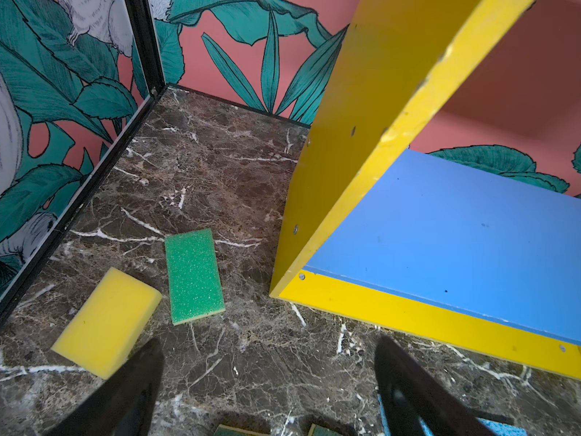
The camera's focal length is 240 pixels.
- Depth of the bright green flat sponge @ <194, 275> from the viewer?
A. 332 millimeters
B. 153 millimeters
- A
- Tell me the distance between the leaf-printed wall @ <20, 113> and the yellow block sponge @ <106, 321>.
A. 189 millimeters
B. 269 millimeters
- B
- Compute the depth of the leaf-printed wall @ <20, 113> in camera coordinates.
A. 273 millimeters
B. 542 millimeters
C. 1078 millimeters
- A
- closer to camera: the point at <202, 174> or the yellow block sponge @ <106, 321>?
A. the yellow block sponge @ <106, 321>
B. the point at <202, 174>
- A
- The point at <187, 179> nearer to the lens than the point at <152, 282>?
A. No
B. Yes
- A
